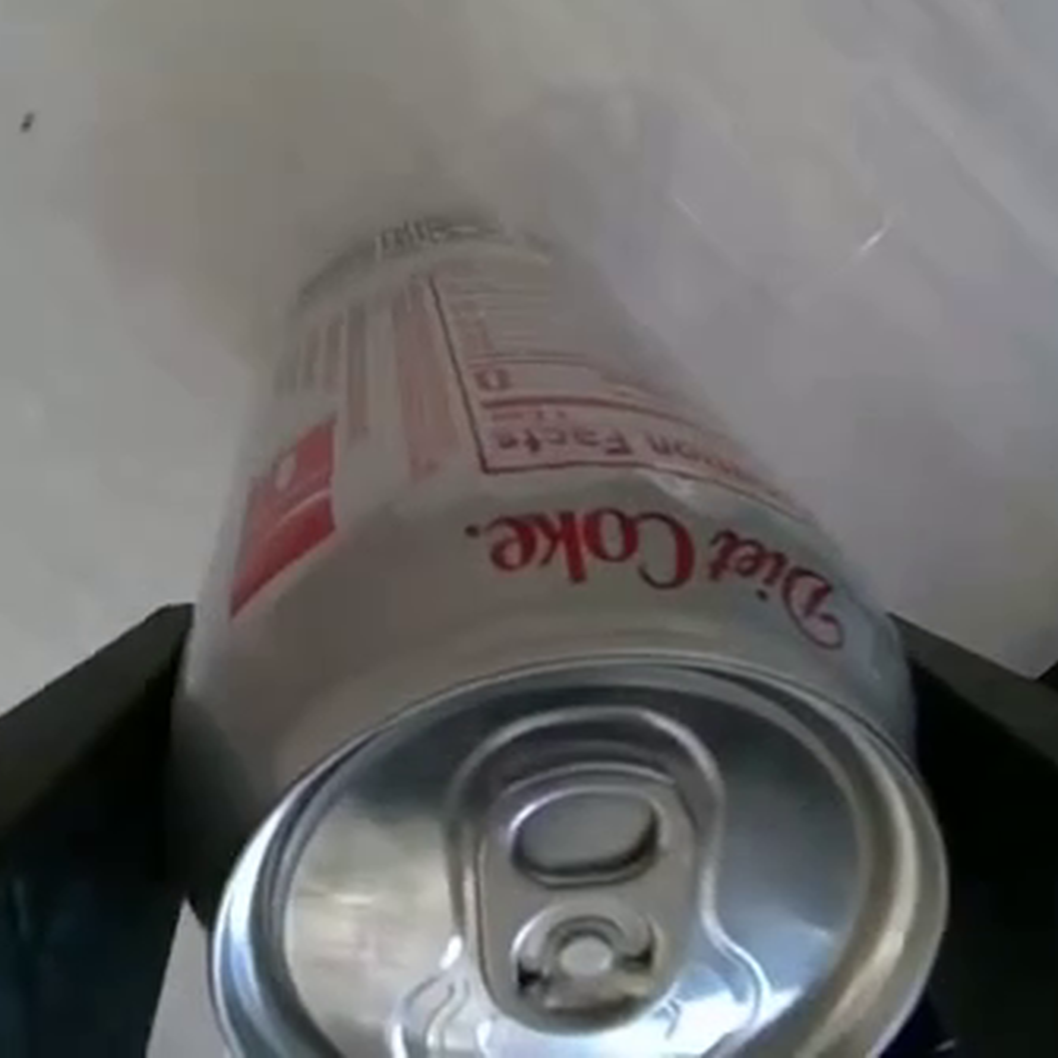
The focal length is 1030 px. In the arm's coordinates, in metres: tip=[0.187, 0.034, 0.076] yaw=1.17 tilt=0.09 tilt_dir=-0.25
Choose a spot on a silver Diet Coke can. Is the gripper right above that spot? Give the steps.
Silver Diet Coke can: at (541, 680)
Where the gripper would land: (542, 656)
Error right in the picture ≈ -0.005 m
Error up in the picture ≈ 0.021 m (as if seen from straight overhead; perspective puts the point's pixel below the landing spot)
Picture right, in the arm's axes = (cos(yaw), sin(yaw)) = (cos(1.17), sin(1.17)) = (0.390, 0.921)
Picture up, in the arm's axes = (-sin(yaw), cos(yaw)) = (-0.921, 0.390)
Move = error right × picture right + error up × picture up = -0.005 × (0.390, 0.921) + 0.021 × (-0.921, 0.390) = (-0.021, 0.004) m
New position = tip + move = (0.187, 0.034) + (-0.021, 0.004) = (0.166, 0.038) m
Distance to move = √((-0.021)² + 0.004²) = 0.021 m
Lined up (within 0.02 m)? 0.021 ≥ 0.02, so no
